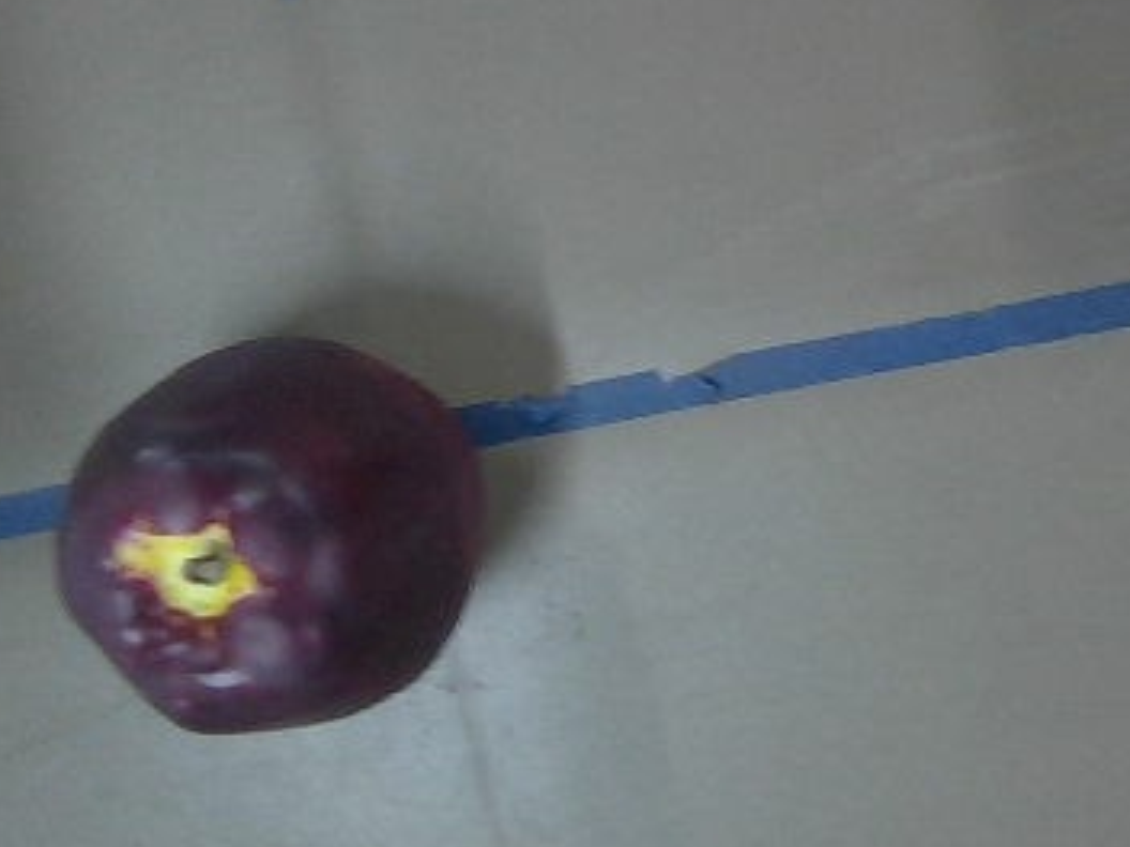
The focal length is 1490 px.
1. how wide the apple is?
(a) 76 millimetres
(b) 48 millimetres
(a) 76 millimetres
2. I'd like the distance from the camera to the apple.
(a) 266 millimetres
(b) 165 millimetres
(a) 266 millimetres
